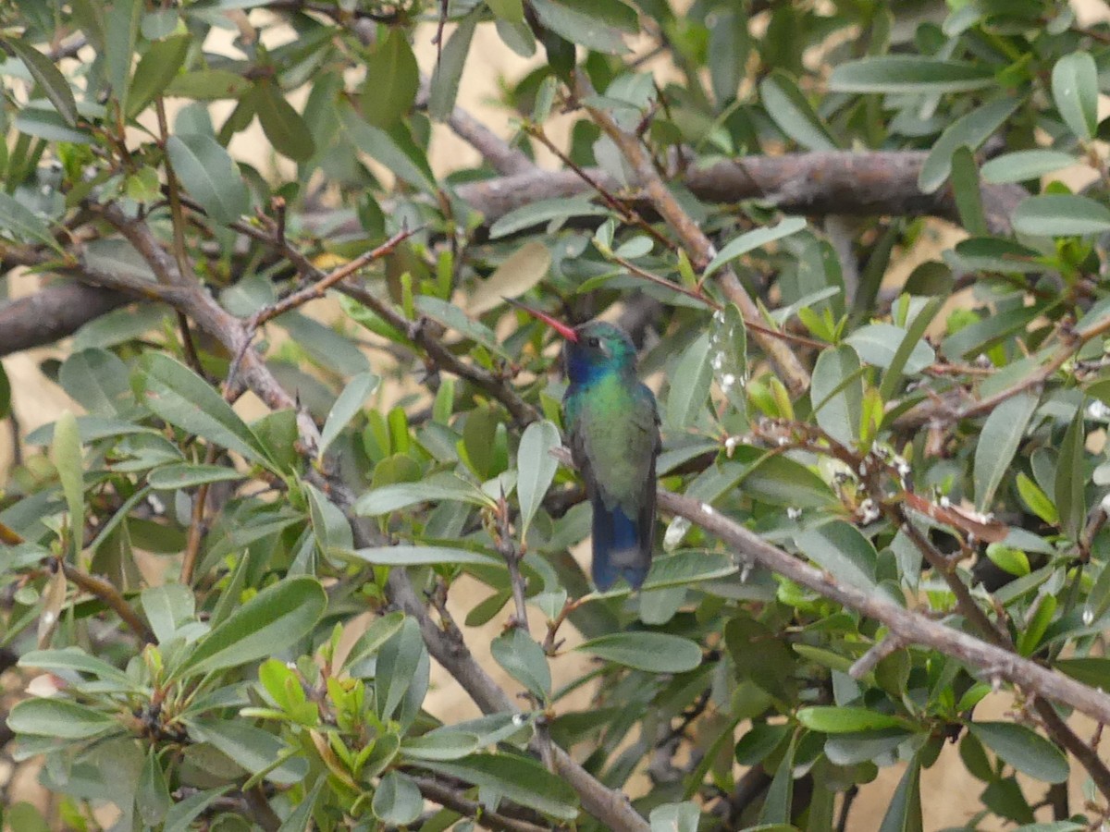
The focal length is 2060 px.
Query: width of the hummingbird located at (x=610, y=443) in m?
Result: about 0.024 m
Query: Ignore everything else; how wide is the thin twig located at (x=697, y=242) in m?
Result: about 0.007 m
